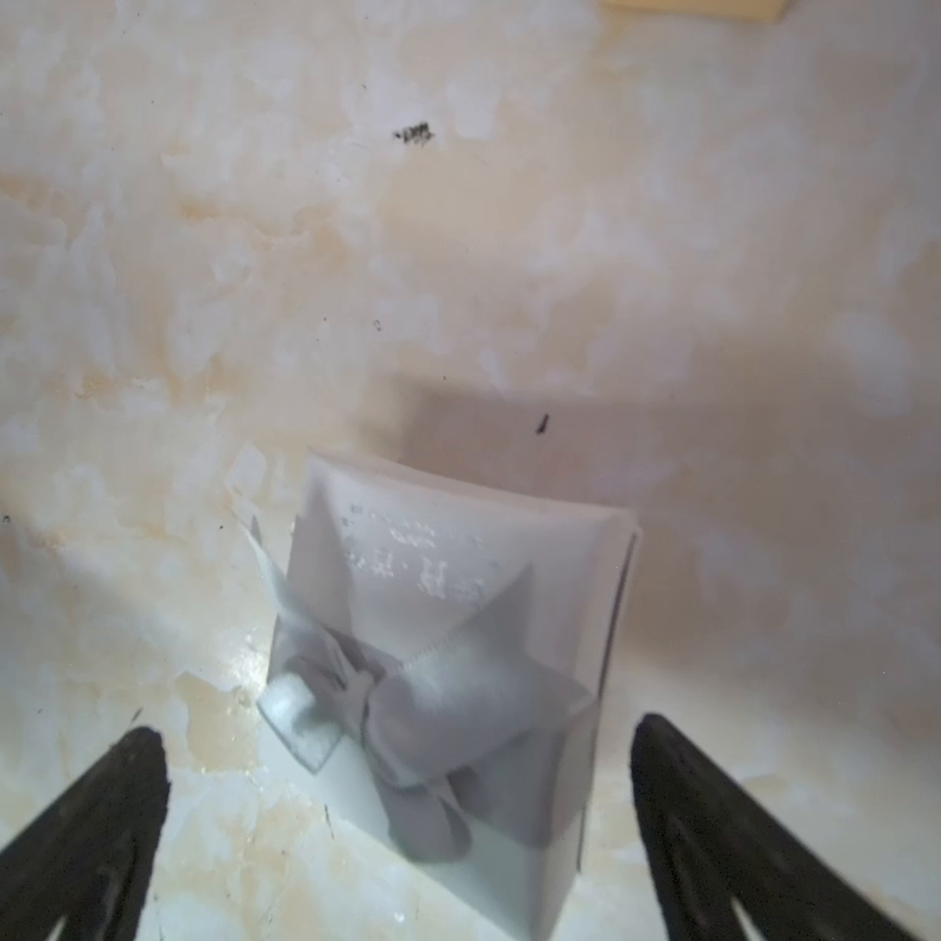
Aim at the box at pixel (420,557) image vertical direction: up
measured depth of the box at pixel (420,557): 110 mm
lateral correction for the box at pixel (420,557): right: 4 mm
